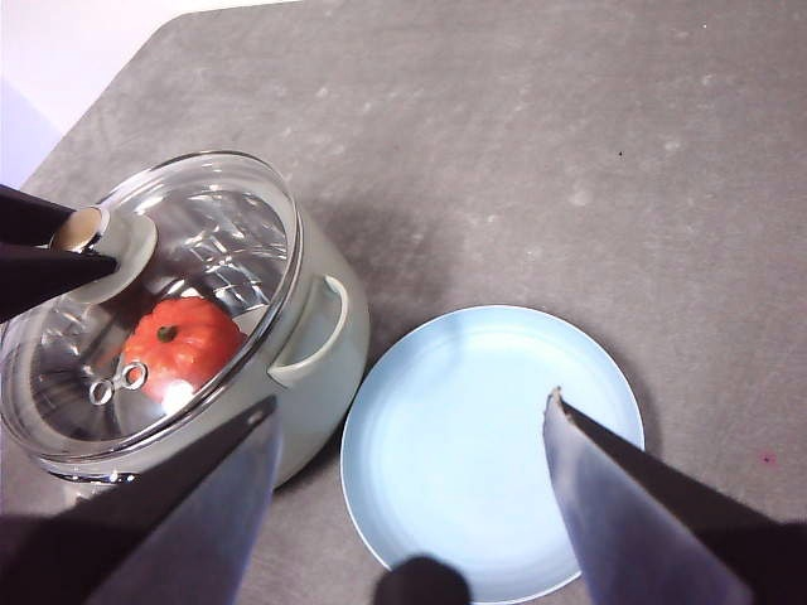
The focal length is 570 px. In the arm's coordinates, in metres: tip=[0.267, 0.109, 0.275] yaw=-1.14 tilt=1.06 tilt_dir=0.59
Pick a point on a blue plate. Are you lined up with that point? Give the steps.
Blue plate: pixel (492, 434)
Spot straight below the gripper: below the picture
Offset right in the picture ~ -0.013 m
Offset up in the picture ~ 0.108 m
Picture right, in the arm's axes = (cos(yaw), sin(yaw)) = (cos(-1.14), sin(-1.14)) = (0.418, -0.909)
Picture up, in the arm's axes = (-sin(yaw), cos(yaw)) = (0.909, 0.418)
Move = offset right * picture right + offset up * picture up = -0.013 * (0.418, -0.909) + 0.108 * (0.909, 0.418) = (0.093, 0.057) m
New position = tip + move = (0.267, 0.109) + (0.093, 0.057) = (0.360, 0.166) m
Distance to move = sqrt(0.093**2 + 0.057**2) = 0.109 m
Lined up (within 0.02 m)? 0.109 >= 0.02, so no
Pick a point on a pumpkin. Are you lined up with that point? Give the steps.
Pumpkin: pixel (182, 342)
Spot straight below the gripper: below the picture
Offset right in the picture ~ -0.211 m
Offset up in the picture ~ 0.159 m
Picture right, in the arm's axes = (cos(yaw), sin(yaw)) = (cos(-1.14), sin(-1.14)) = (0.418, -0.909)
Picture up, in the arm's axes = (-sin(yaw), cos(yaw)) = (0.909, 0.418)
Move = offset right * picture right + offset up * picture up = -0.211 * (0.418, -0.909) + 0.159 * (0.909, 0.418) = (0.056, 0.258) m
New position = tip + move = (0.267, 0.109) + (0.056, 0.258) = (0.323, 0.367) m
Distance to move = sqrt(0.056**2 + 0.258**2) = 0.264 m
Lined up (within 0.02 m)? 0.264 >= 0.02, so no
